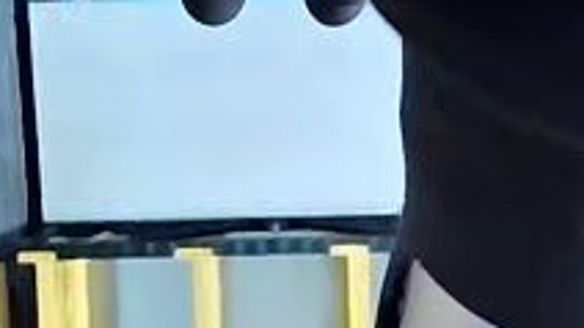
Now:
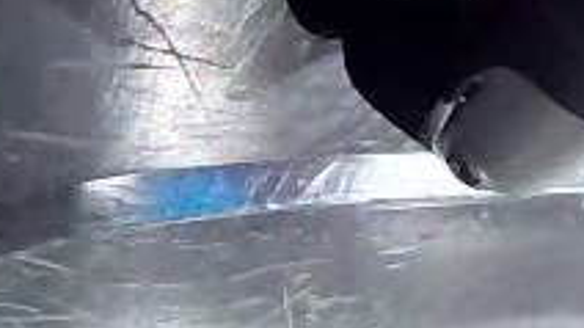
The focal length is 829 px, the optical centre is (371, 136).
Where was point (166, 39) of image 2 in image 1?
out of view
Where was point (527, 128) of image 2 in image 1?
moved
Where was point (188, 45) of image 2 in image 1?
out of view
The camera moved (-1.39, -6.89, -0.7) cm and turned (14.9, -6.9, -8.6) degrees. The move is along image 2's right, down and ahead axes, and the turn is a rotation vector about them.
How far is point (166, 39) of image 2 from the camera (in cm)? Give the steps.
In image 1: out of view, so can't triangulate
Estimated depth ~ 11.5 cm
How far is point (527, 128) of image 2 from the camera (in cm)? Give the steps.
In image 1: it moved, so can't triangulate
Estimated depth ~ 8.4 cm
